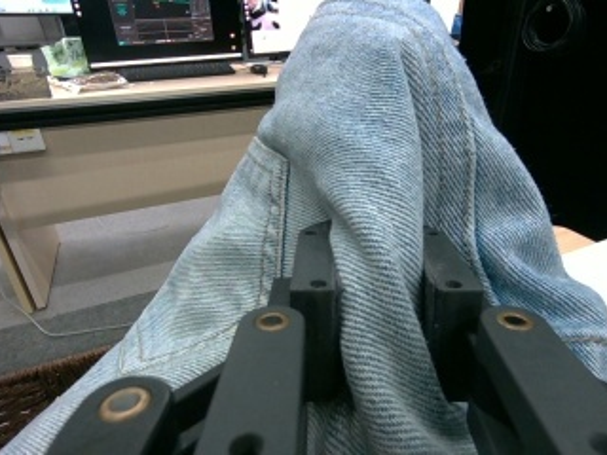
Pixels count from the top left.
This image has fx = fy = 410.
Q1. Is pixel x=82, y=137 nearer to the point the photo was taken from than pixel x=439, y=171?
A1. nope

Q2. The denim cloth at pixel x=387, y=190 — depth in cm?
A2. around 8.8 cm

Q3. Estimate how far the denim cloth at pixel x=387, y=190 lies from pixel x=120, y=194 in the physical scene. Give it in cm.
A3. around 165.0 cm

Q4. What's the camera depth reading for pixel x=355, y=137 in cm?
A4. around 9.3 cm

